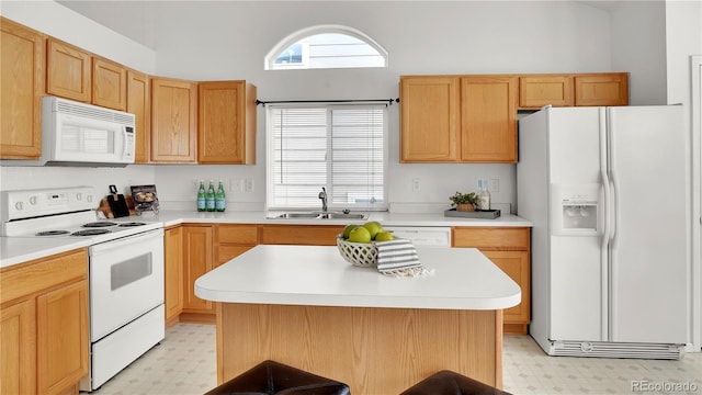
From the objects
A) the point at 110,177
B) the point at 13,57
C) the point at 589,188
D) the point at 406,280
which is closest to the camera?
the point at 406,280

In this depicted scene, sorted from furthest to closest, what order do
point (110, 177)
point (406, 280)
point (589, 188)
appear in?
point (110, 177), point (589, 188), point (406, 280)

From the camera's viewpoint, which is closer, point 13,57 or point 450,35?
point 13,57

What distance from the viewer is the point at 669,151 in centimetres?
297

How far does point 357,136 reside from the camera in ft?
13.8

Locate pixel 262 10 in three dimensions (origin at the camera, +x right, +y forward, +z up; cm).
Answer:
(-81, 423, 172)

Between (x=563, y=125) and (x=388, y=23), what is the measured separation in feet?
6.15

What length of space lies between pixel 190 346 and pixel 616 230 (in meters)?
3.00

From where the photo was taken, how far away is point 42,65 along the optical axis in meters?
2.61

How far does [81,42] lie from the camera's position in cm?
343

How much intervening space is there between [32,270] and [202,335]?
157 cm

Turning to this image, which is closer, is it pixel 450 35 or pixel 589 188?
pixel 589 188

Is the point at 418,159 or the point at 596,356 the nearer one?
the point at 596,356

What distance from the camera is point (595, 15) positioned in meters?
3.98

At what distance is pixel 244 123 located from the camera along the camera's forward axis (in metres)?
3.93

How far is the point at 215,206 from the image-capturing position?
4180 millimetres

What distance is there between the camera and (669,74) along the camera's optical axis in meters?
3.19

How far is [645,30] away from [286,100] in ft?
9.58

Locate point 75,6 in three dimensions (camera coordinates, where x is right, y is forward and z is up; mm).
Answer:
(-2477, 4117, 1719)

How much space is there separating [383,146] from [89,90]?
2342mm

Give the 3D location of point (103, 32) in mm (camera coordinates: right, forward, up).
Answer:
(-1979, 3668, 1321)

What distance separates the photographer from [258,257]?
194 centimetres

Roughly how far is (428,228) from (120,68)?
257 centimetres
